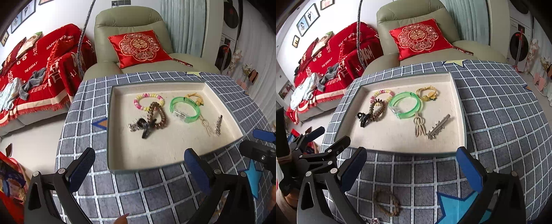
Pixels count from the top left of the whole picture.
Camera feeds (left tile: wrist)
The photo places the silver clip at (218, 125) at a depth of twenty centimetres.
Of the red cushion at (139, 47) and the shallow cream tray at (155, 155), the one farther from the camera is the red cushion.
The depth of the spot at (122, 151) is eighteen centimetres.
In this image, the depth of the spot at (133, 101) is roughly twenty-six centimetres.
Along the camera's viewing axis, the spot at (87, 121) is twenty-three centimetres out.
